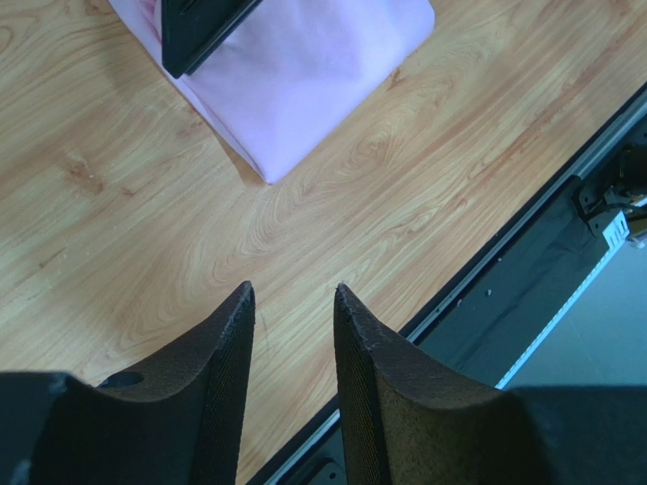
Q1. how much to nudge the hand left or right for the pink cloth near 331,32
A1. 2.7 centimeters right

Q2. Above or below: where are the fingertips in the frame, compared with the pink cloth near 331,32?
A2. below

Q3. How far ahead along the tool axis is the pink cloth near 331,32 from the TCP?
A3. 27.3 centimeters

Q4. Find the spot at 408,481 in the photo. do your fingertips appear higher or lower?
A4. higher

